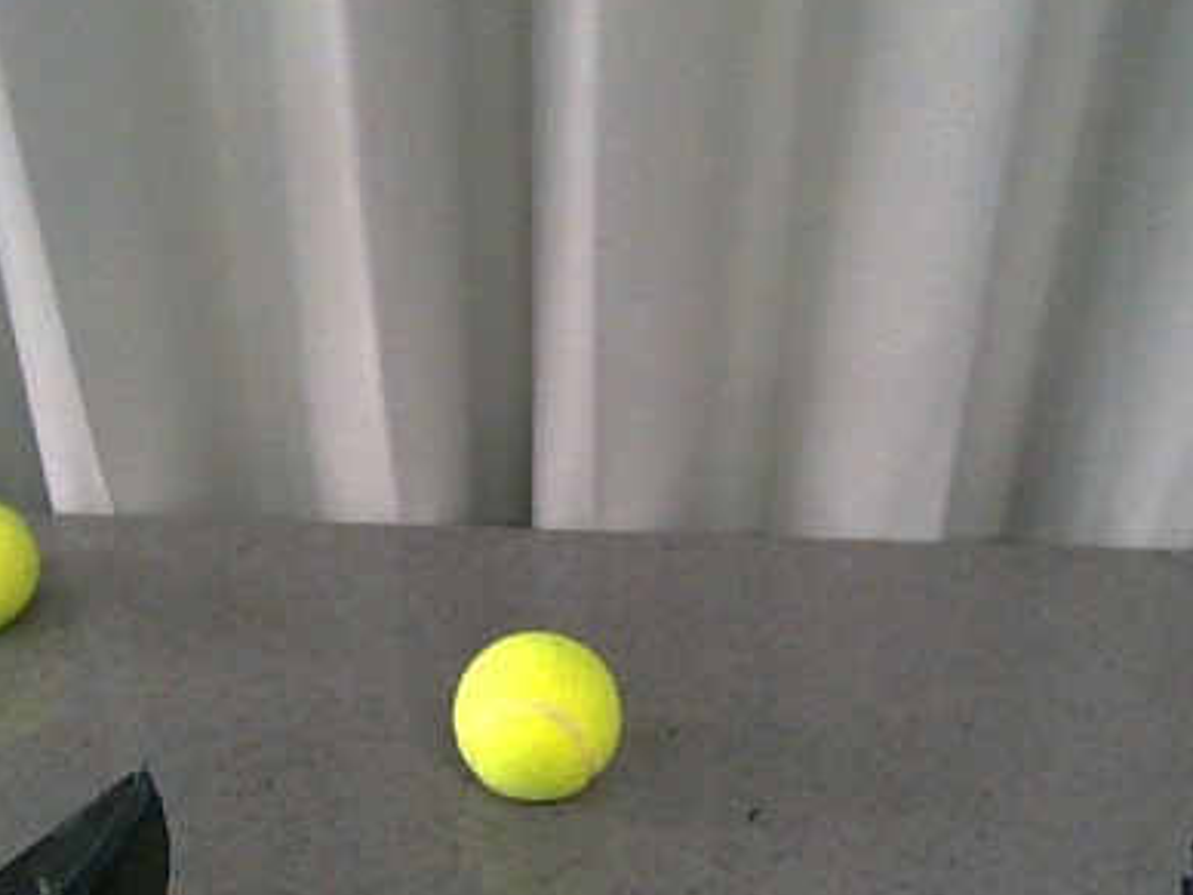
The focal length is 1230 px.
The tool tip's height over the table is 27.7 centimetres.
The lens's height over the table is 34.7 centimetres.
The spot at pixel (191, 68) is 24.5 centimetres above the table.
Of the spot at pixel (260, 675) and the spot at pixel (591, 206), the spot at pixel (591, 206) is higher.
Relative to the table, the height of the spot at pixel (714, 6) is 28.0 centimetres.
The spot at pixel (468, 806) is 0.0 centimetres above the table.
